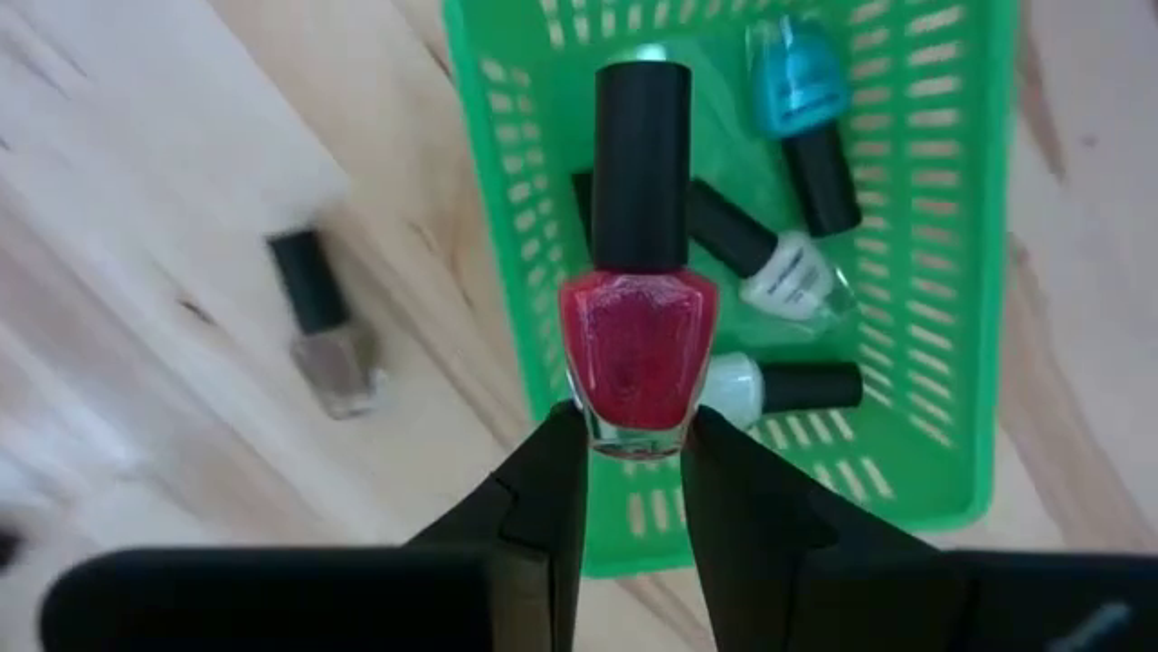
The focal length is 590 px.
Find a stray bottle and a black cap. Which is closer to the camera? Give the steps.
Stray bottle: at (335, 345), depth: about 18.4 cm
Black cap: at (641, 87), depth: about 8.5 cm
Depths: 8.5 < 18.4
Closer: black cap
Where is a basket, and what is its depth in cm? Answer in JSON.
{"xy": [898, 453], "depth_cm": 16.9}
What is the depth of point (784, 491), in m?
0.071
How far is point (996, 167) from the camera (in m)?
0.126
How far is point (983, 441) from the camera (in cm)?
14.5
